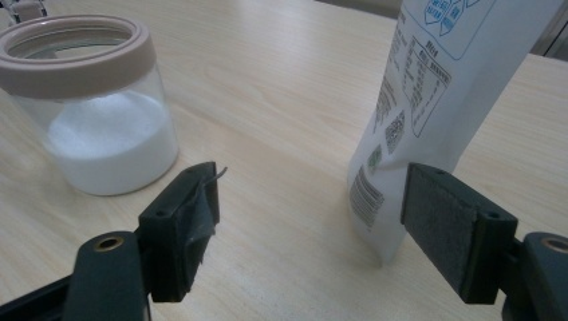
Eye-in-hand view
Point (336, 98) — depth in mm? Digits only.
300
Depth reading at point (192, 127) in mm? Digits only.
256
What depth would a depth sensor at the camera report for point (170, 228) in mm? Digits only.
65
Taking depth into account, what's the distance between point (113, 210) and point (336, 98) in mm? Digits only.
222
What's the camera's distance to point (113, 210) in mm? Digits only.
191
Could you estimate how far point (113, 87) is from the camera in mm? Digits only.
149
